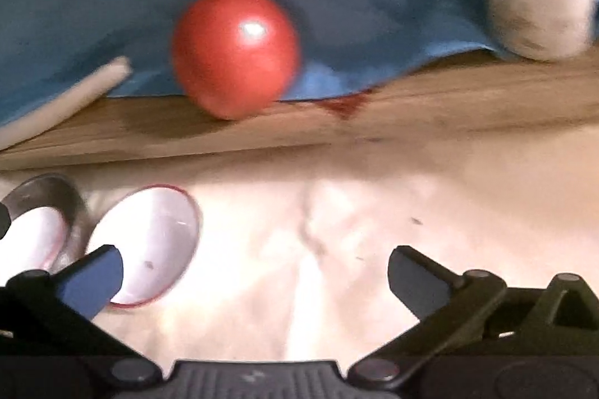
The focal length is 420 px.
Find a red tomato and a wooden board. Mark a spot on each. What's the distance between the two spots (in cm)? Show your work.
Red tomato: pixel (236, 51), depth: about 20.0 cm
Wooden board: pixel (473, 91), depth: about 18.9 cm
Gap in the image plane: about 12.1 cm
Depth gap = 20.0 - 18.9 = 1.1 cm
Straight-line distance = sqrt(gap in the image plane^2 + depth gap^2) = sqrt(12.1^2 + 1.1^2) = 12.1 cm
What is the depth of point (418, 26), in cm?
21.7
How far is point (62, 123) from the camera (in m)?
0.319
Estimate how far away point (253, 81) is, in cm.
20.7
